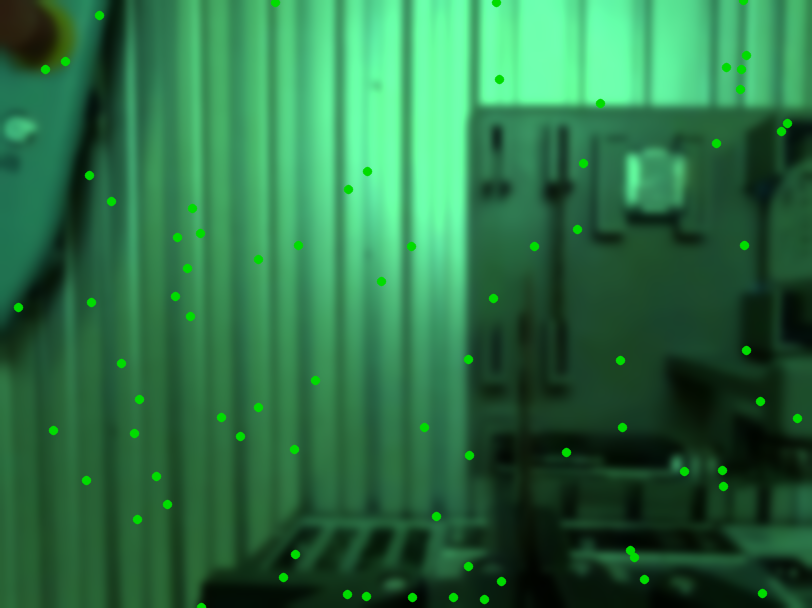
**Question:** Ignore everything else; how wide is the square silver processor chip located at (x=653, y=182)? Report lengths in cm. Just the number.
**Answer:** 3.5

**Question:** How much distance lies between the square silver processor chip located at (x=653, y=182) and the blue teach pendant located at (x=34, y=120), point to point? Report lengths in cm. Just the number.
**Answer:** 32.9

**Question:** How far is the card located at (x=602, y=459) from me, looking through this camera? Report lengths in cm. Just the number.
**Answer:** 27.9

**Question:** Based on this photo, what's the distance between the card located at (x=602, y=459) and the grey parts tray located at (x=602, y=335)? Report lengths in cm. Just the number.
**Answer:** 9.0

